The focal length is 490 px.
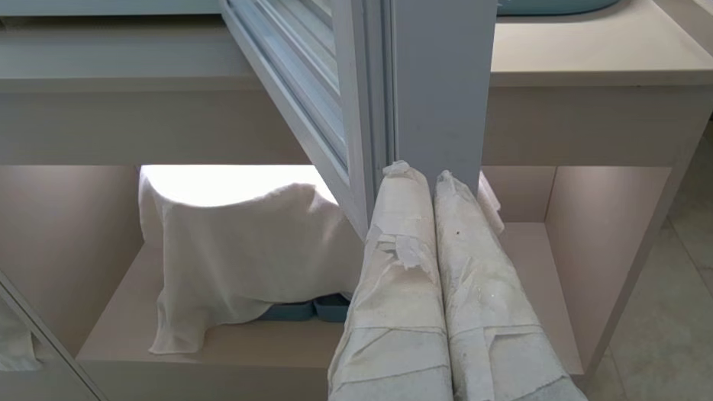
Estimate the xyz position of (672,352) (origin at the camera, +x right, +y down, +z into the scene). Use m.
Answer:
(0.779, 0.375, 1.148)

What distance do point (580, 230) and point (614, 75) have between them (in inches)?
15.65

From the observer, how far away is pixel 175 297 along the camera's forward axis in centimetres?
79.9

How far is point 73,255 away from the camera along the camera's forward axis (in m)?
0.827

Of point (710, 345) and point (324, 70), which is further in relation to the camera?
point (710, 345)

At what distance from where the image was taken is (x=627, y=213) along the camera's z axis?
582 millimetres

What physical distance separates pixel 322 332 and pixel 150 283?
1.147 feet

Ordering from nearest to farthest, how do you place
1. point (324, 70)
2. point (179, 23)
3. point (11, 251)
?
point (324, 70)
point (179, 23)
point (11, 251)

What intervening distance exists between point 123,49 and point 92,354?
1.811 feet

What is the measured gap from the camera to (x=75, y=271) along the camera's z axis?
32.70 inches

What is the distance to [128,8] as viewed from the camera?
0.546m

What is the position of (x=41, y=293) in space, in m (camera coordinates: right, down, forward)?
(-0.468, 0.140, 0.761)

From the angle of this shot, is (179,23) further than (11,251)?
No

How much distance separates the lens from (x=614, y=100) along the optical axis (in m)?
0.440

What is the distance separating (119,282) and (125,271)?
0.024 metres

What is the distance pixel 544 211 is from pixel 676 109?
0.555m

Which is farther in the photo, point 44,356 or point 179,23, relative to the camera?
point 44,356

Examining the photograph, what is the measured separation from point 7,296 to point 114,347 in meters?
0.179

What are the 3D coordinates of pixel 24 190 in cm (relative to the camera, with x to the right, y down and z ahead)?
(-46.6, -1.2, 72.7)

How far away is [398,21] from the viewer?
0.507 ft

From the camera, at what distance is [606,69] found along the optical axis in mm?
418

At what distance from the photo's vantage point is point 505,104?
453 mm

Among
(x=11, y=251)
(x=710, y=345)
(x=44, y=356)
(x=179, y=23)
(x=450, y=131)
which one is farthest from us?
(x=710, y=345)
